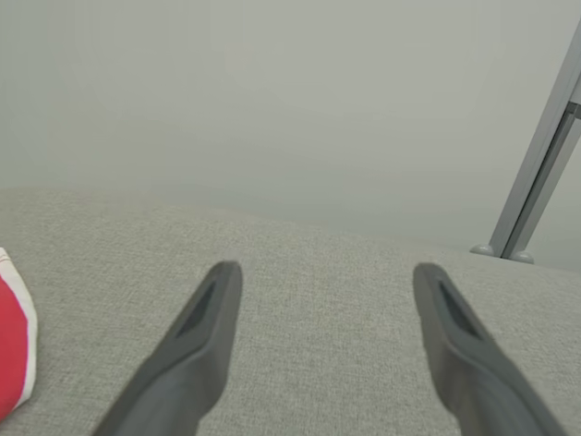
the spot at pixel (91, 114) distance to camera (millimetres) ... 742
the spot at pixel (431, 91) depth (millimetres) ... 637
farther from viewpoint the spot at pixel (3, 94) vs the spot at pixel (332, 343) ... spot at pixel (3, 94)
lens-to-spot at pixel (91, 330) distance (millimetres) ... 275
spatial distance the spot at pixel (3, 94) to the spot at pixel (530, 297) (millimetres) ... 797
the spot at pixel (431, 91) / the spot at pixel (91, 330) distance (millimetres) ... 539
